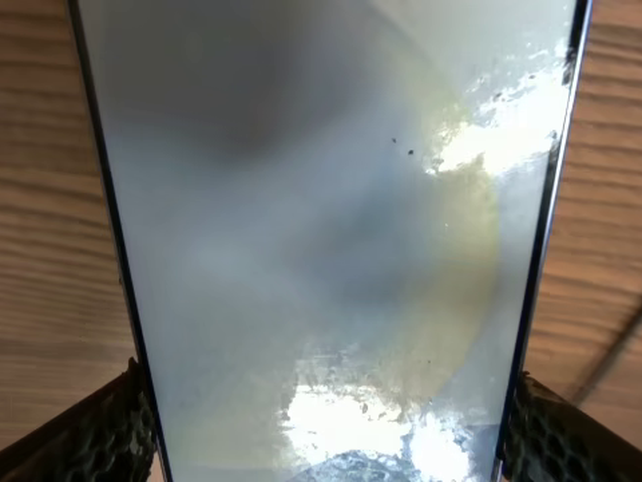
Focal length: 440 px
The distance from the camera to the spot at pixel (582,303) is 20 centimeters.
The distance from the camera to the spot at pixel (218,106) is 7 centimeters.
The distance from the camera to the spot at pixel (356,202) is 7 centimeters.
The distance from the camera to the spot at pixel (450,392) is 8 centimeters.
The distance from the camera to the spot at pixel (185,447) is 9 centimeters.
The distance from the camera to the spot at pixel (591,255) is 18 centimeters.
